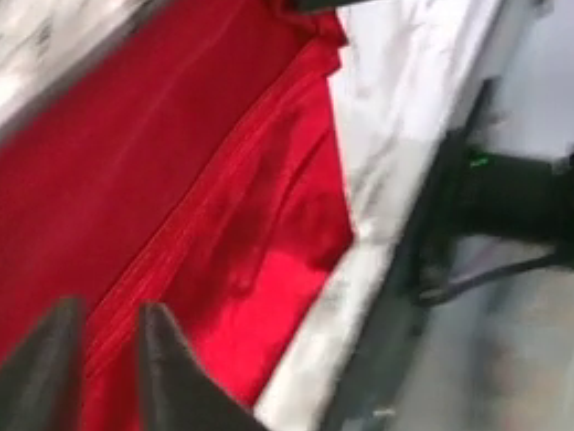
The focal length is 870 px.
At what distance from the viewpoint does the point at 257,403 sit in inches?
13.63

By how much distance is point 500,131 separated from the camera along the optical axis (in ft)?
2.631

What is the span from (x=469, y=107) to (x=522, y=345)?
1.188 feet

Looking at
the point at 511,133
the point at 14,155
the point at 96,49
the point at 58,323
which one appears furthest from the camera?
the point at 511,133

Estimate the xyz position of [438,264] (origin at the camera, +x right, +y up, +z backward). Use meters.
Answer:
(0.098, -0.032, -0.595)

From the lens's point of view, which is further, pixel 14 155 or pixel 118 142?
pixel 118 142

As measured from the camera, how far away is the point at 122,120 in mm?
204

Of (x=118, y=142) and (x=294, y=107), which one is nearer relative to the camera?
(x=118, y=142)

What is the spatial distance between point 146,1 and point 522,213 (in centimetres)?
43.8

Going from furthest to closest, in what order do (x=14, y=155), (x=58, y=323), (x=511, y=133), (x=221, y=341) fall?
(x=511, y=133), (x=221, y=341), (x=14, y=155), (x=58, y=323)

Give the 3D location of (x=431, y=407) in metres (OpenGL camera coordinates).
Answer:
(0.115, -0.157, -0.734)

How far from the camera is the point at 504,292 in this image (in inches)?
38.30

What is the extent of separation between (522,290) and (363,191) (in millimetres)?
573

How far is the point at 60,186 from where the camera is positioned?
18.7 centimetres

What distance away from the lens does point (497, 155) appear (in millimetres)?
635

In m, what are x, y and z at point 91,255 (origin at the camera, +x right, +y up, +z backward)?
(-0.047, -0.010, -0.203)

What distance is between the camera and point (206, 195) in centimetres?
25.4

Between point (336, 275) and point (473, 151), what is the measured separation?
24.7 cm

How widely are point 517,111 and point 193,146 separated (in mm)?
693

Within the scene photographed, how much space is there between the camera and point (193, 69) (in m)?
0.233

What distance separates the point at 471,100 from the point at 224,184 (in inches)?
16.68

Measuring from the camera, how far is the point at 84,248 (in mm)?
199

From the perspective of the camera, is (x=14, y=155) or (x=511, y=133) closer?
(x=14, y=155)
